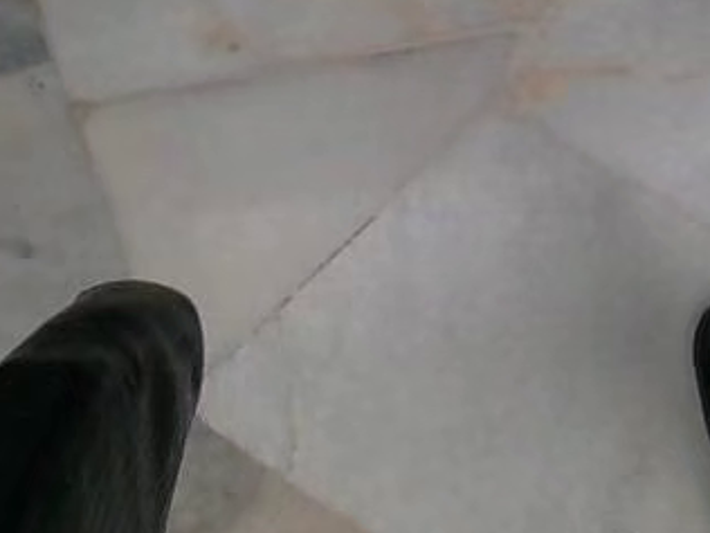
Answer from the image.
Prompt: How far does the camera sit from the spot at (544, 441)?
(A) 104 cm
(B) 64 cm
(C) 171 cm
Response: B

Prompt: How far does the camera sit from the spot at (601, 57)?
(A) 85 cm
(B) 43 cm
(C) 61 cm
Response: C

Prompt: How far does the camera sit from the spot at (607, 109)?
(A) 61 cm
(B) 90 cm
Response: A

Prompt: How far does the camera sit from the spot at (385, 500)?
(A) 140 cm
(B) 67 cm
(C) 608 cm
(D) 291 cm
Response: B

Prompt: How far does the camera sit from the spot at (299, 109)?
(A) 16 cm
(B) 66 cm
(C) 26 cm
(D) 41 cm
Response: B

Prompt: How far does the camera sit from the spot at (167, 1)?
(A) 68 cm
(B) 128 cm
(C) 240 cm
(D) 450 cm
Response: A

